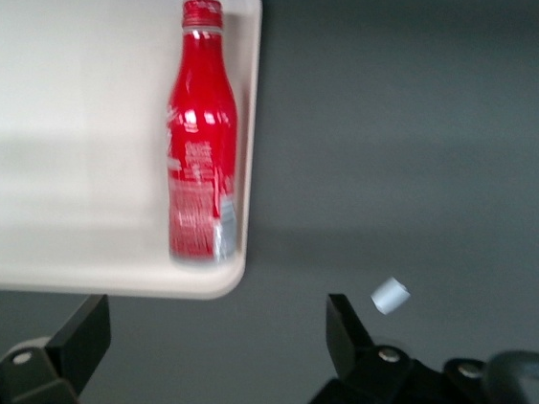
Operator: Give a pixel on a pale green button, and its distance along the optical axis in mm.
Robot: not in the image
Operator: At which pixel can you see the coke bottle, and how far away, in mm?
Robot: (201, 136), 257 mm
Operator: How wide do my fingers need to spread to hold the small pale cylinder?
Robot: 31 mm
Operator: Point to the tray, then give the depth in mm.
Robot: (41, 136), 299 mm
